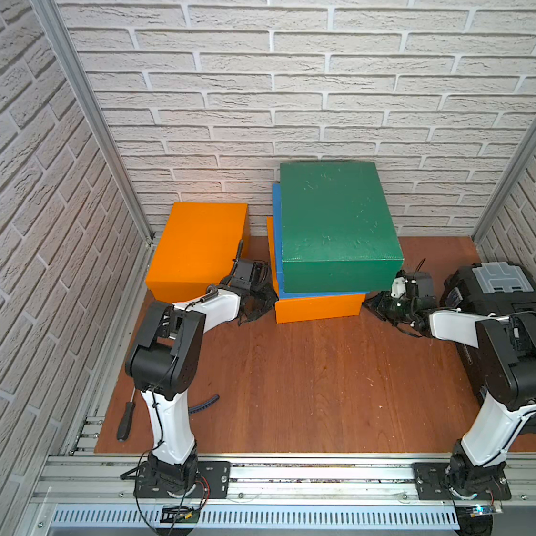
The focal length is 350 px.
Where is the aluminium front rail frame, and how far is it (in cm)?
(305, 493), 74.9 cm
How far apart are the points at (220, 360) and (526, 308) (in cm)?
78.6
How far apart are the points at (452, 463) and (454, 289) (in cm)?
42.7
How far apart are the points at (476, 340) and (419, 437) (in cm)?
38.8
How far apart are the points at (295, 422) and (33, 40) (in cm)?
101.5
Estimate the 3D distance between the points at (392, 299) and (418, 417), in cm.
29.3
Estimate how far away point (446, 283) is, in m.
0.97
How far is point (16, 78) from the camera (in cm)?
67.1
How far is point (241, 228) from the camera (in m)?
1.10
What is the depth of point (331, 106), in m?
0.92
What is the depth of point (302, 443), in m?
0.81
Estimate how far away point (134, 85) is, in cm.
87.5
